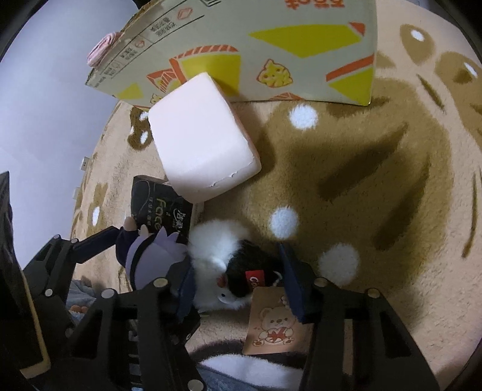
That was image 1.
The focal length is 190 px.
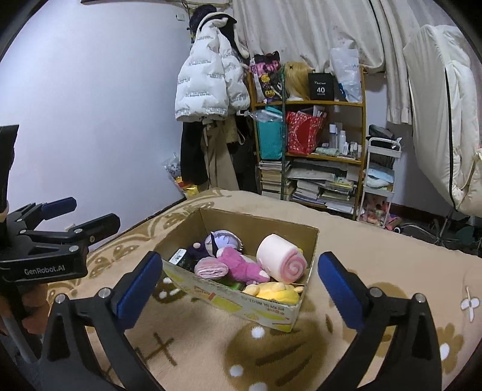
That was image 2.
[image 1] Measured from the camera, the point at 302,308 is 2.4 inches away.
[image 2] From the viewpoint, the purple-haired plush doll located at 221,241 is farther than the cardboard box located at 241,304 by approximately 4.4 inches.
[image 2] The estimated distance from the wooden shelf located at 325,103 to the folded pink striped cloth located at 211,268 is 39.2 inches.
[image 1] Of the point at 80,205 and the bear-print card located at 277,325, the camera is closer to the bear-print card located at 277,325.
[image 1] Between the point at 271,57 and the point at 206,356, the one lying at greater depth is the point at 206,356.
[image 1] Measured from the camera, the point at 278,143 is 4.4 inches away.
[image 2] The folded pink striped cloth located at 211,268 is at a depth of 9.6 inches.
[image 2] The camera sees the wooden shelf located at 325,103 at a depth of 33.0 inches.
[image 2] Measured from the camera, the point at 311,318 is 9.7 inches away.
